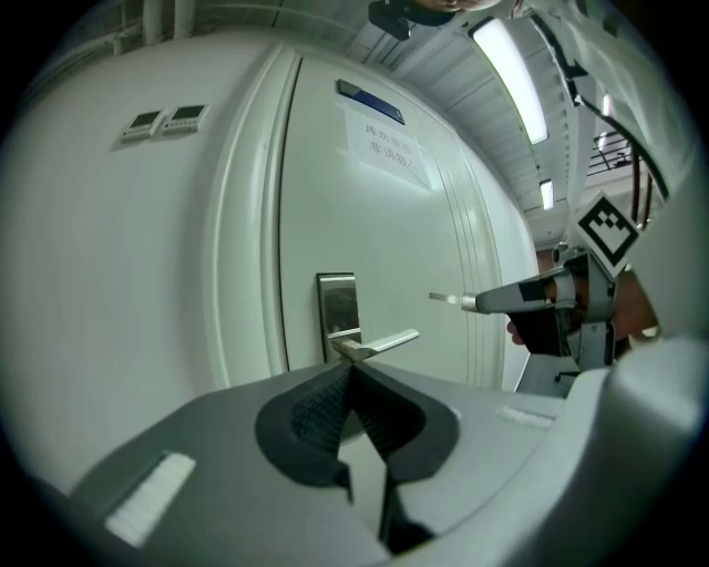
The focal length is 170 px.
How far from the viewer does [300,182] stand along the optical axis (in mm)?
269

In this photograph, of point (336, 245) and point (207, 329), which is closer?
point (207, 329)

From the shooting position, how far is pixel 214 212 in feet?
0.600

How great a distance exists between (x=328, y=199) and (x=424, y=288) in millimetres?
298

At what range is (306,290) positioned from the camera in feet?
0.841

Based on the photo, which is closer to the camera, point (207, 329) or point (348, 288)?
point (207, 329)

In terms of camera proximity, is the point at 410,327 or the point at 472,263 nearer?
the point at 410,327

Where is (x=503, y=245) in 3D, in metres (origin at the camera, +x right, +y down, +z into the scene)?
(0.878, -0.221, 0.783)

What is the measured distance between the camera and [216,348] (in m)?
0.172

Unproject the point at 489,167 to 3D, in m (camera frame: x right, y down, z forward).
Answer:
(1.231, -1.055, 1.102)

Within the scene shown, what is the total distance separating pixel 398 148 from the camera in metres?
0.426

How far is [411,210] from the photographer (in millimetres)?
407

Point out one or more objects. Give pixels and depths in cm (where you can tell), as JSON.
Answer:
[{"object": "handle", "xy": [382, 344], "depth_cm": 23.9}, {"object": "key", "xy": [449, 298]}]

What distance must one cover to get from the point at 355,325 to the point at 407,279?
167 millimetres

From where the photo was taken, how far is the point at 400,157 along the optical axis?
422 millimetres

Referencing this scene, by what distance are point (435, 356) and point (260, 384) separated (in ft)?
1.447

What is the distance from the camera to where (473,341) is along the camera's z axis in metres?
0.505

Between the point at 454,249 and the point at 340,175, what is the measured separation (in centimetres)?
41.6
